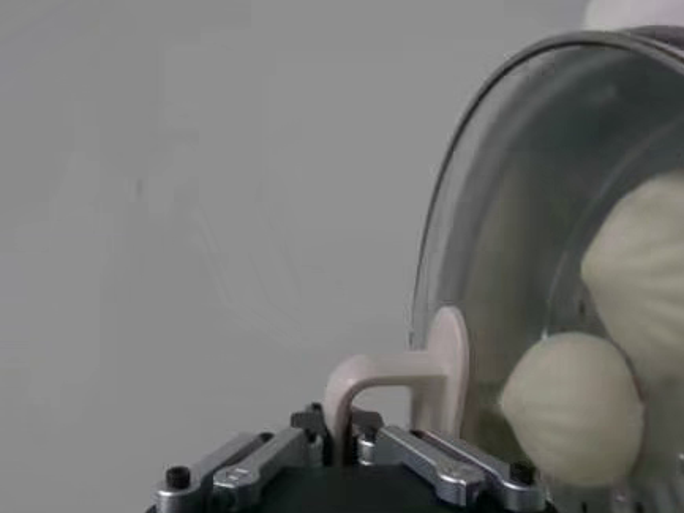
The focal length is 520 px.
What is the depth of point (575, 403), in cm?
23.9
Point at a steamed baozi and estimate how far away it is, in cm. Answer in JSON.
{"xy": [571, 404], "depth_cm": 24.0}
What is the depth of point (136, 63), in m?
0.46
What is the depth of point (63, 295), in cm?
49.2
